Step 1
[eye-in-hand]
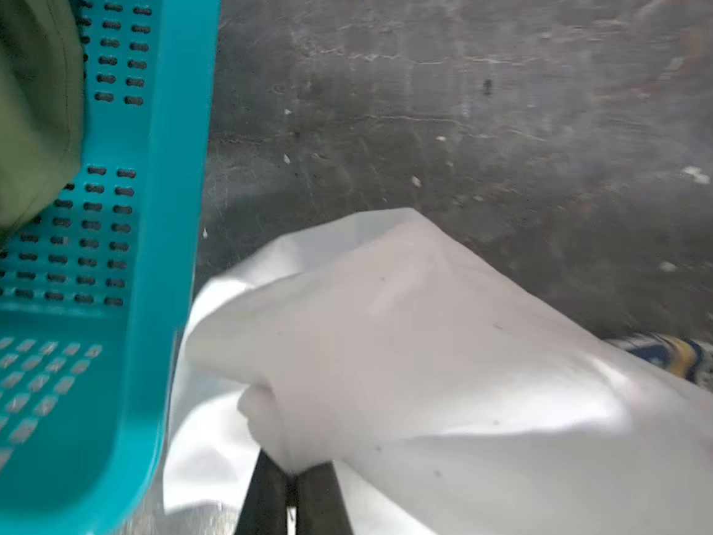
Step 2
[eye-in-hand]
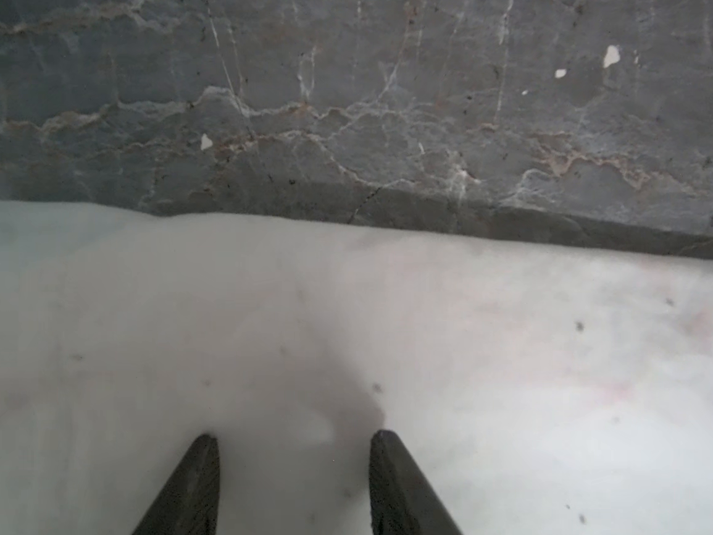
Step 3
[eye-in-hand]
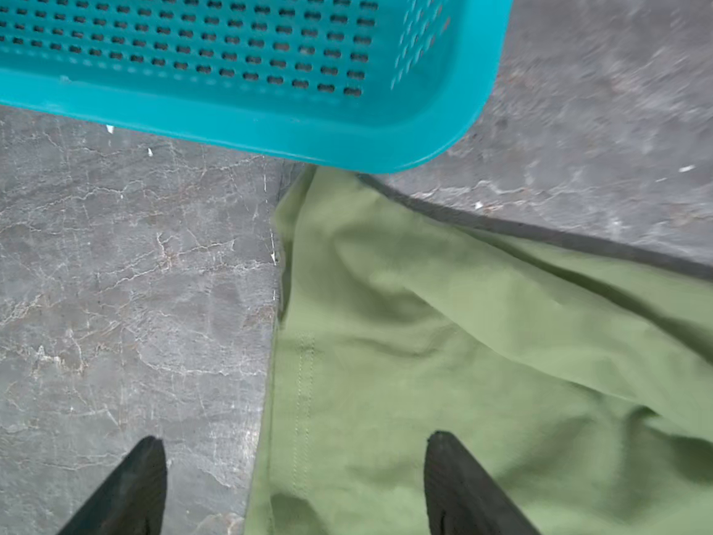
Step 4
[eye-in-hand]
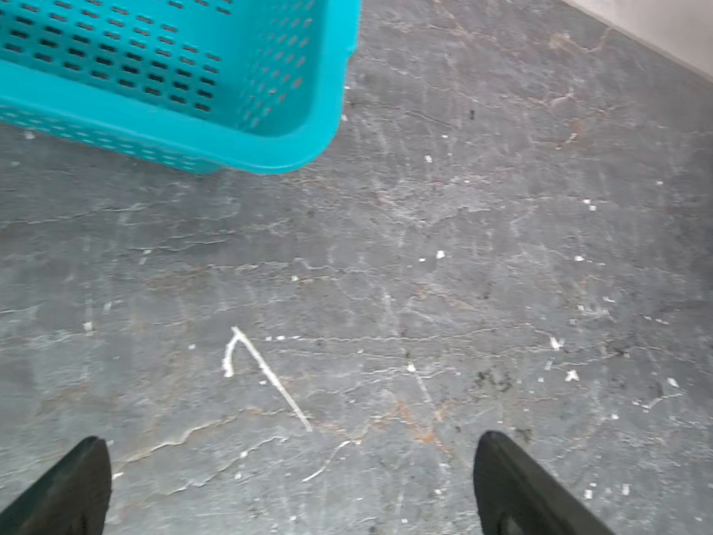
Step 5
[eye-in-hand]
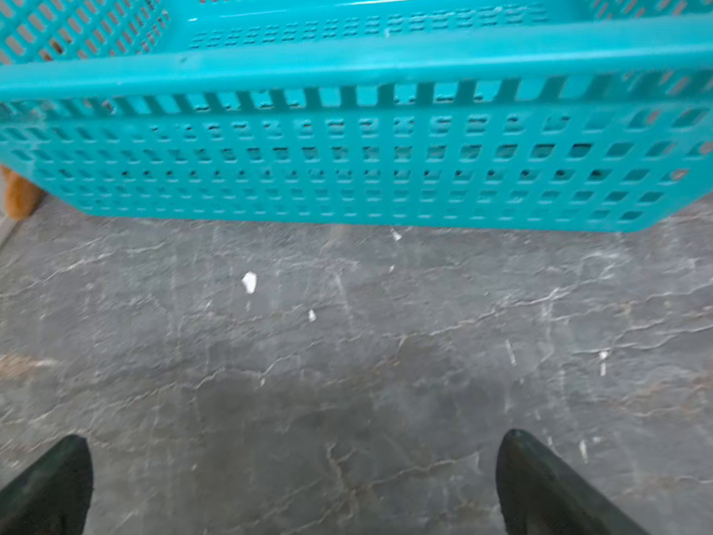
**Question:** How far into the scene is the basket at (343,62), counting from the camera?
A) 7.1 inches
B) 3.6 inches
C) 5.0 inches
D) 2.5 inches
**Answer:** B

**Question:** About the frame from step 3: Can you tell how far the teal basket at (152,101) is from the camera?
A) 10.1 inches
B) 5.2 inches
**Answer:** B

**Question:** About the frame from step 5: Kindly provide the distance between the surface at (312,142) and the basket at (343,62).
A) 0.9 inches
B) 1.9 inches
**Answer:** B

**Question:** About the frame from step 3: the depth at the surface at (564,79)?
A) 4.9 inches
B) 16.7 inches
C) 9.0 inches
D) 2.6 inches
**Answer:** C

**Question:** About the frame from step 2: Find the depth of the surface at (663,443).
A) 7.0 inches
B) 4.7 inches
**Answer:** B

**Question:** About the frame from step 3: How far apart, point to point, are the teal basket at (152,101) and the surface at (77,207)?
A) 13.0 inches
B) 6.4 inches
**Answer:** B

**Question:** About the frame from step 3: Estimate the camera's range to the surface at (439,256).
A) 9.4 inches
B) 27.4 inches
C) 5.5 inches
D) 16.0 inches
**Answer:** A

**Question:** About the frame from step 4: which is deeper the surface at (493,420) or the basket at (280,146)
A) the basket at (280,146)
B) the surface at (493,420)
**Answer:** B

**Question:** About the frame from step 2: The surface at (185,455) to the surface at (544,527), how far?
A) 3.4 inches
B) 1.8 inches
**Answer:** A

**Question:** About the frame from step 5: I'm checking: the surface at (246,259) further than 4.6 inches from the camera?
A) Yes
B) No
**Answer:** A

